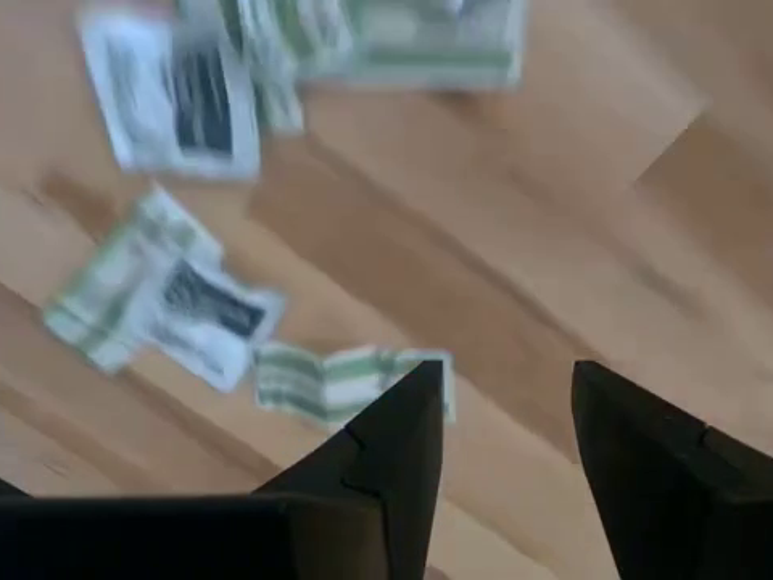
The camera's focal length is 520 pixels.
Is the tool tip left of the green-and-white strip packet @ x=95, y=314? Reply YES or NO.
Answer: NO
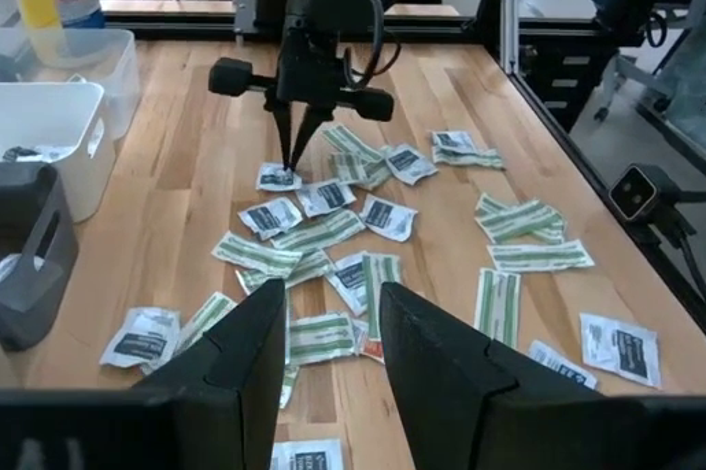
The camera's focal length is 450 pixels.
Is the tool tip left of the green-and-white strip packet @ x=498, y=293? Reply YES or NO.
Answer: YES
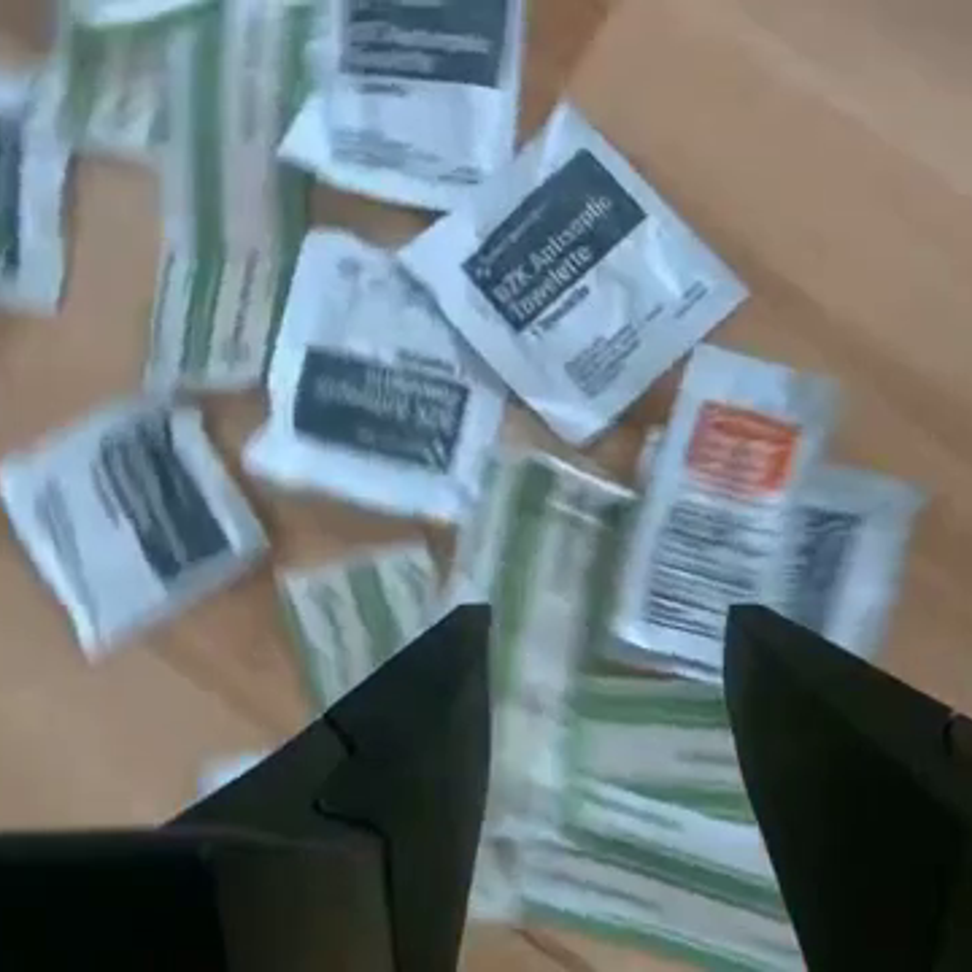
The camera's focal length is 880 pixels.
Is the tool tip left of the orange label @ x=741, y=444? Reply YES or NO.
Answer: YES
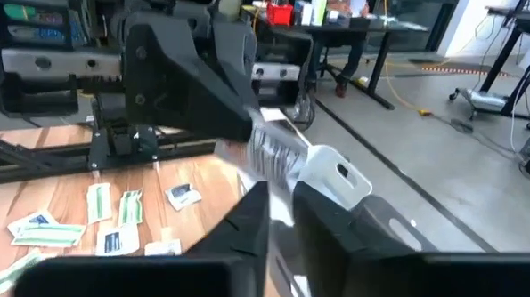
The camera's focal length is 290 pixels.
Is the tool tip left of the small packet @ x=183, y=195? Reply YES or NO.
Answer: NO
